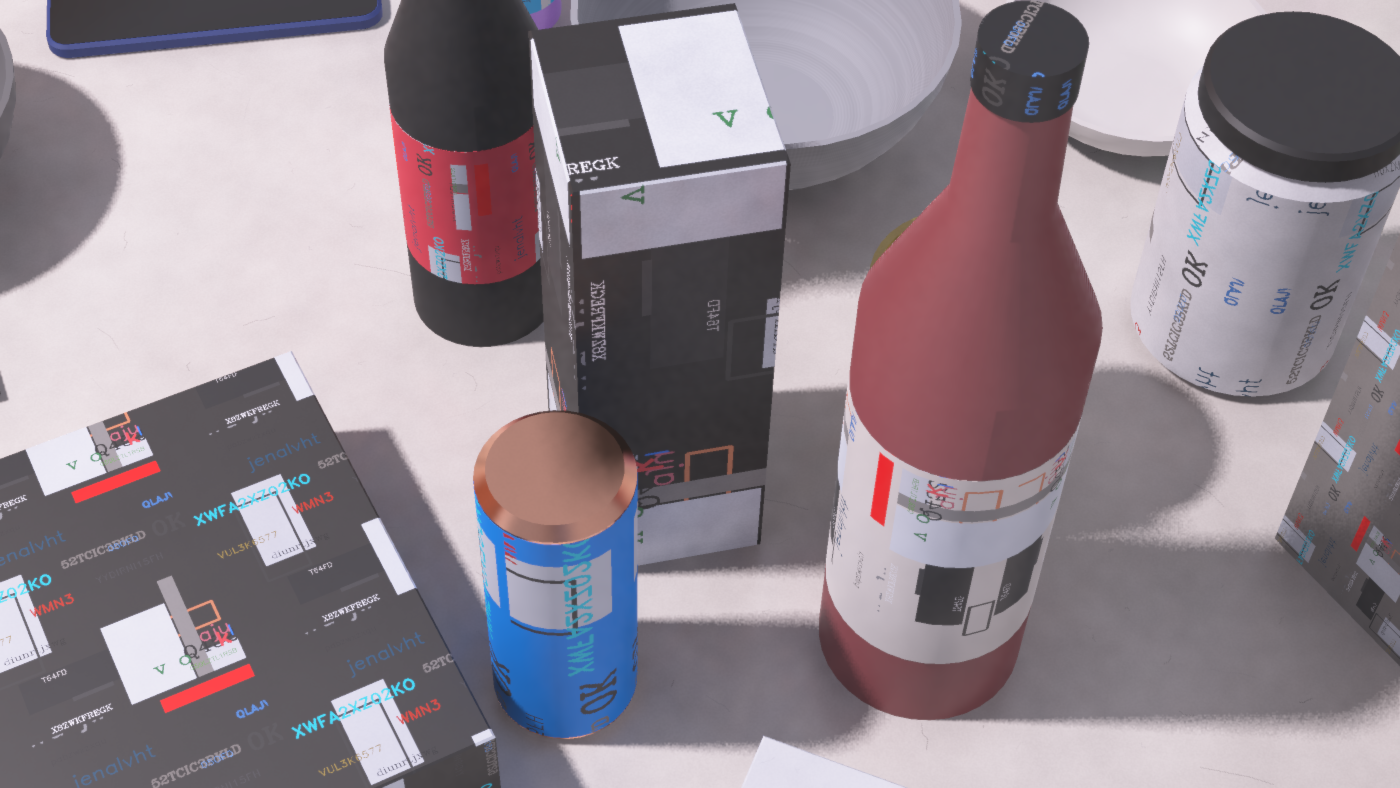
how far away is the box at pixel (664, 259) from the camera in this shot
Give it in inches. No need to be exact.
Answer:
27 inches
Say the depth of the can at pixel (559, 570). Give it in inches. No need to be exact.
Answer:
27 inches
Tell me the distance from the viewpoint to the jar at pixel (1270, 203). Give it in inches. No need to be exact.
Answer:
31 inches
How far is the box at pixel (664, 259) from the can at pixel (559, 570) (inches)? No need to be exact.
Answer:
4 inches
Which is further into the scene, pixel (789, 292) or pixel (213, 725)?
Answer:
Pixel (789, 292)
